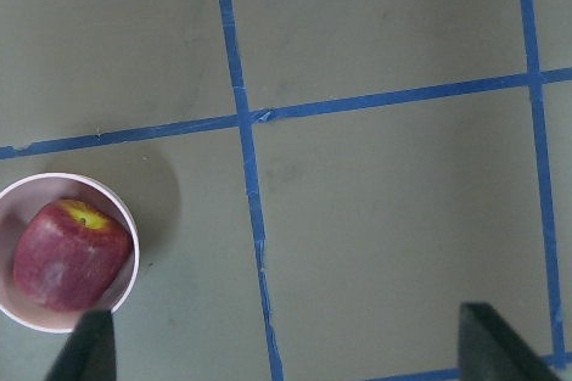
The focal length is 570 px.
**How wide must the gripper open to fit around the apple in cm? Return JSON.**
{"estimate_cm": 7.4}

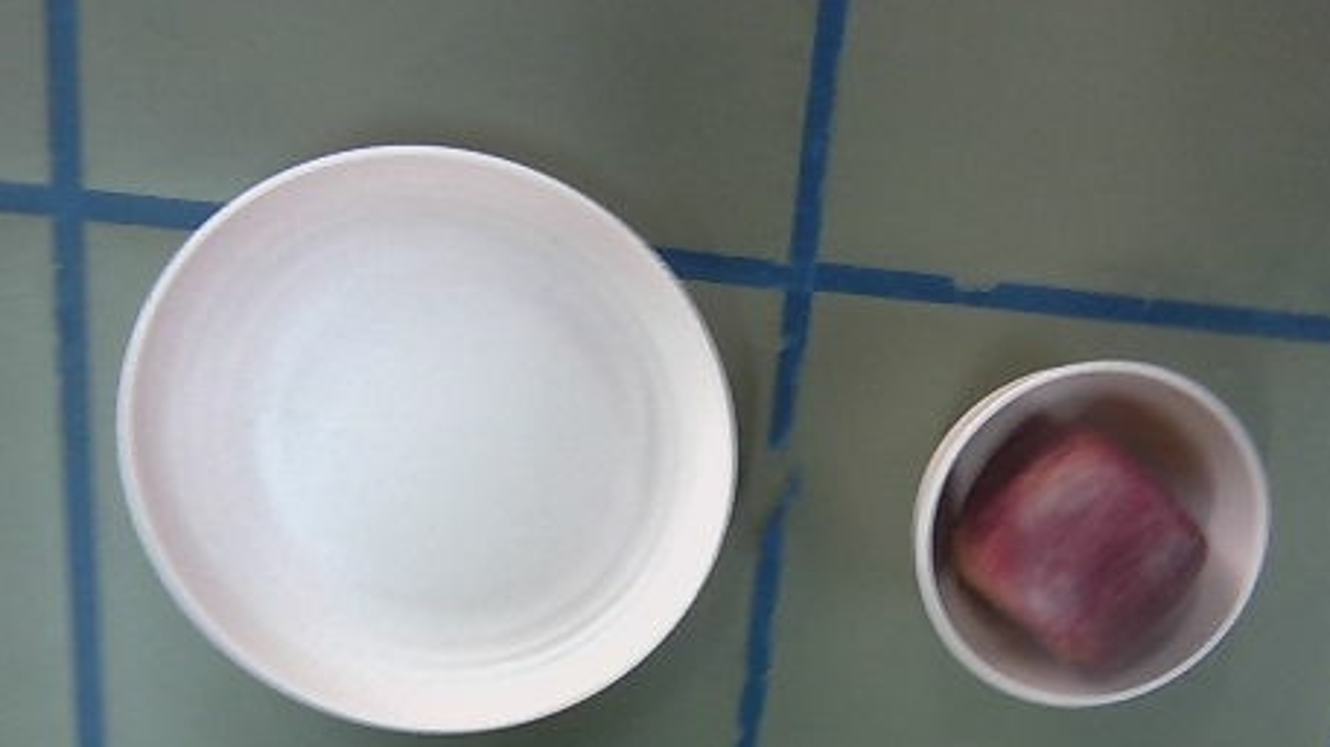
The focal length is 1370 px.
**How wide must the gripper open to fit around the plate seen at (427, 427) in cm? Return JSON.**
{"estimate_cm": 19.6}

